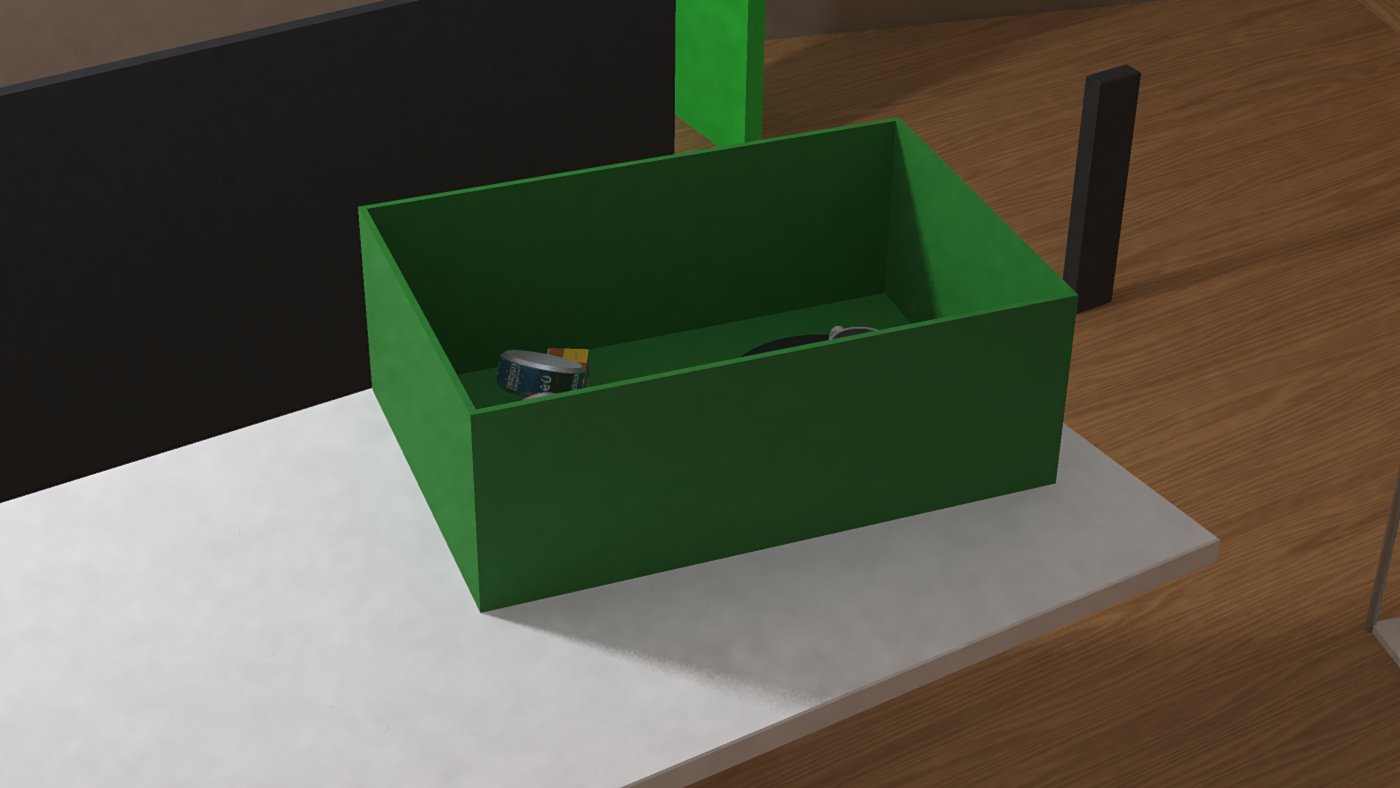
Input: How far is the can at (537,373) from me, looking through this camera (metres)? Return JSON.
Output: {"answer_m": 2.24}
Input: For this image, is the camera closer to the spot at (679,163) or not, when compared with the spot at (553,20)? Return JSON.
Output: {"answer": true}
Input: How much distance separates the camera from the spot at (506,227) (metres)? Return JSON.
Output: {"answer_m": 2.38}
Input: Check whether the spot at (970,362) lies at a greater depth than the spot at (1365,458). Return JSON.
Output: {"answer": false}
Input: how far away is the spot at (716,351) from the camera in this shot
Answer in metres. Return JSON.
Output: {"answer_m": 2.50}
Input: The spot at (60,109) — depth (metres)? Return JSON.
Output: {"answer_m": 2.49}
